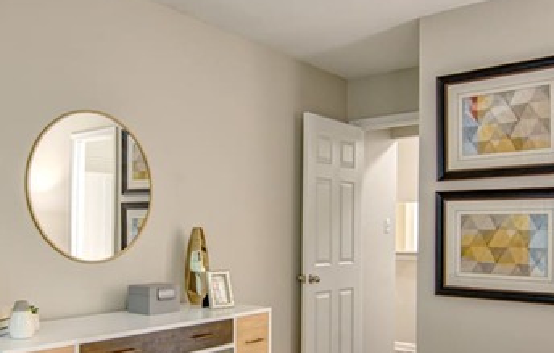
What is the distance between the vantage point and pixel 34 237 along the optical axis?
232 cm

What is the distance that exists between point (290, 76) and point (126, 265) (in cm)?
194

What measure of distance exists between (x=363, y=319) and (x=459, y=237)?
64.4 inches

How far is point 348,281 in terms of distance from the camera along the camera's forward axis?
14.0 feet

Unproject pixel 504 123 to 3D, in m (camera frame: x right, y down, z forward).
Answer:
(1.18, -0.26, 3.12)

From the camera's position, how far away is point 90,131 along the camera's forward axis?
2631mm

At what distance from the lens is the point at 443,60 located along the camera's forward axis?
335cm

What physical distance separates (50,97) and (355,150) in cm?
258

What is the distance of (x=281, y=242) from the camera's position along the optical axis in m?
3.83

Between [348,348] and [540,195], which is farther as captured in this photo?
[348,348]

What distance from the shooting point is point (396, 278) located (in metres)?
5.86

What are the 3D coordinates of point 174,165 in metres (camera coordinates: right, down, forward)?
(-0.58, -0.06, 3.08)

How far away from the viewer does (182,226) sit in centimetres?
310

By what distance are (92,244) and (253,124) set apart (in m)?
1.48

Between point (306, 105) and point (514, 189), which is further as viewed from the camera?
point (306, 105)

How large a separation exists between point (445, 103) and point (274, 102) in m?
1.12

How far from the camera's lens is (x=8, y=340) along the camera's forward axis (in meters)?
1.86

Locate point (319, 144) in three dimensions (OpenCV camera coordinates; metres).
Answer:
(0.29, -0.22, 4.05)

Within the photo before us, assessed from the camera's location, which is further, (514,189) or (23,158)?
(514,189)

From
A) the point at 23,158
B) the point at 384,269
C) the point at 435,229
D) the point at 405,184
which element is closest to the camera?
the point at 23,158

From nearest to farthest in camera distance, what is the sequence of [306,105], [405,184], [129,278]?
[129,278], [306,105], [405,184]

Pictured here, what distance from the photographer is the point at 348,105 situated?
15.3 feet

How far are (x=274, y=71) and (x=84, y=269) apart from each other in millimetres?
2006
